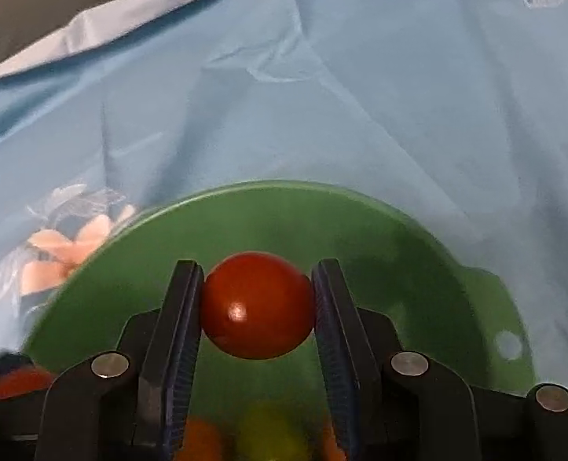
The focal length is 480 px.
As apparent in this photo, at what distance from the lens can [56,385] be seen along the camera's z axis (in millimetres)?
75

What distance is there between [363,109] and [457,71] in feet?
0.285

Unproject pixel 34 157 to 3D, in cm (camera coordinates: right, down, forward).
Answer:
(-26.3, -7.0, 45.8)

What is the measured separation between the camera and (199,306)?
114 mm

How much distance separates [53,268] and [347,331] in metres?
0.281

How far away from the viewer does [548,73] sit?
0.327 m

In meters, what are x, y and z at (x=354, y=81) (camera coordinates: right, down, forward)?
(0.060, -0.123, 0.388)

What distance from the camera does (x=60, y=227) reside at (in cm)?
35.1

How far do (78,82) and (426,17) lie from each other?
40.5 centimetres

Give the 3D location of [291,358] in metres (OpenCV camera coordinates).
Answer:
(0.004, 0.068, 0.252)

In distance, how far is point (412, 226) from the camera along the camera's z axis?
0.622 ft

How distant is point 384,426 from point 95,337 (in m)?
0.201

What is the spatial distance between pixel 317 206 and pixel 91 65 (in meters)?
0.429

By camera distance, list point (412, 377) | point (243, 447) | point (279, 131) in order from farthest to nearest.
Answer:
point (279, 131), point (243, 447), point (412, 377)

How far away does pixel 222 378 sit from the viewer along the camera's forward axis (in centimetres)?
25.4

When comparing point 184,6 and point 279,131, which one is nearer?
point 279,131

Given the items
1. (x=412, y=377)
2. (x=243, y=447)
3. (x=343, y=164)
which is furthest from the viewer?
(x=343, y=164)

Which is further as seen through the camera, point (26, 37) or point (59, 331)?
point (26, 37)

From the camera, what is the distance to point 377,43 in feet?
1.358

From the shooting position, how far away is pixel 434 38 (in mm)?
397

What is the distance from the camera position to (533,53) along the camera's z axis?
34.2 centimetres

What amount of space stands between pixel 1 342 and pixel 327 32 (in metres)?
0.395

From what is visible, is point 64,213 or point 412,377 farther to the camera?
point 64,213
